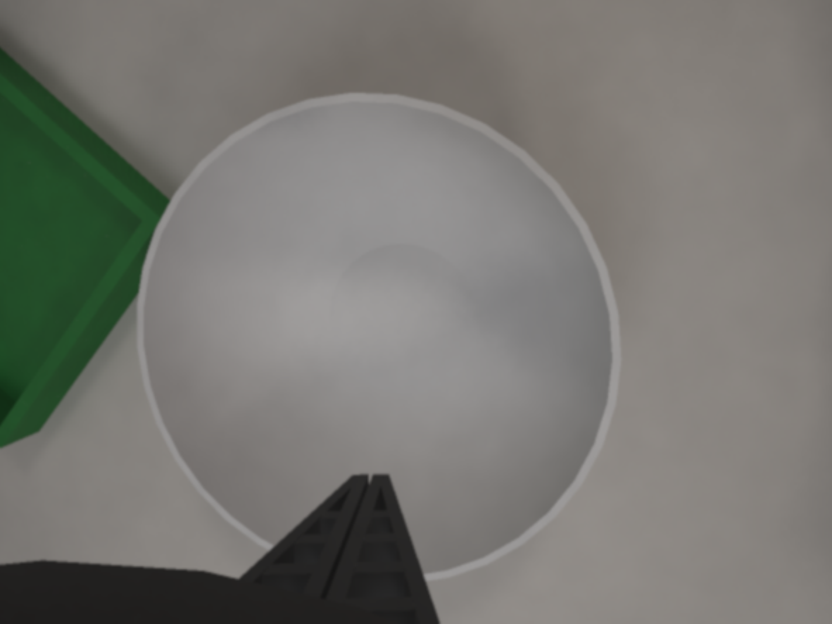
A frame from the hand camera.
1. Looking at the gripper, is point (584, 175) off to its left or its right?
Right
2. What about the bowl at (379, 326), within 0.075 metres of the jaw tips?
No
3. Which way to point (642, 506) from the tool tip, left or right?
Right
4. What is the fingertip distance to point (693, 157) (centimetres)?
20.1 centimetres
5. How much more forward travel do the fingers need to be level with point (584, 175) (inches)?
4.8 inches
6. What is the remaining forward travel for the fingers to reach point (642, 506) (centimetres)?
12.9 centimetres
